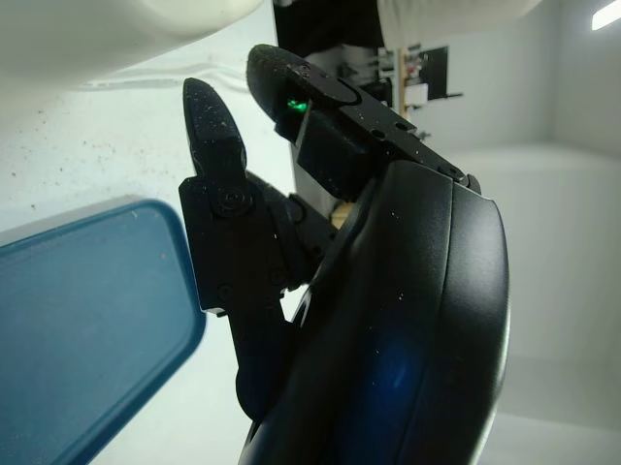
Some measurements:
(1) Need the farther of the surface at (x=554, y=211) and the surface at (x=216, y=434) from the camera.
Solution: The surface at (x=554, y=211)
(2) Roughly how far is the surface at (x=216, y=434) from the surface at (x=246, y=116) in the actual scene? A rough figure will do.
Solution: 0.4 m
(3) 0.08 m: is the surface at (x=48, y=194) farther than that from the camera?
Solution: Yes
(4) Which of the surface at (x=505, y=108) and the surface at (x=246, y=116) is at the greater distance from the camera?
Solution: The surface at (x=505, y=108)
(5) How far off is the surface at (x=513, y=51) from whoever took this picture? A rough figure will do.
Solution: 2.9 m
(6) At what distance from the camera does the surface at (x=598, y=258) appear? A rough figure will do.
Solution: 2.6 m
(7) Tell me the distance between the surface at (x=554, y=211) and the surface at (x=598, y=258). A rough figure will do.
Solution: 0.6 m
